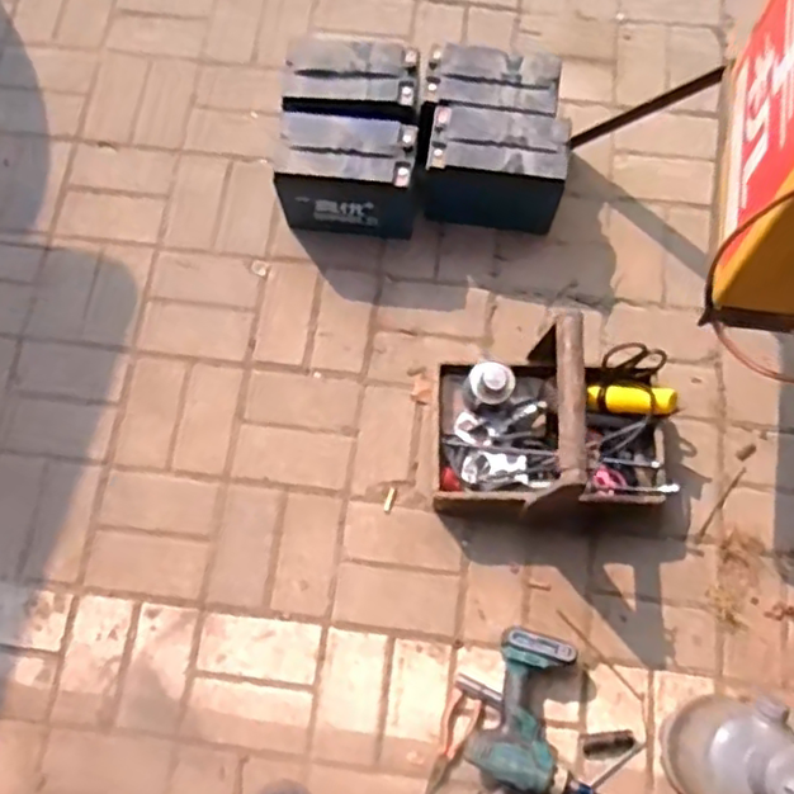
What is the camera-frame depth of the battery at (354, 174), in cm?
130.2
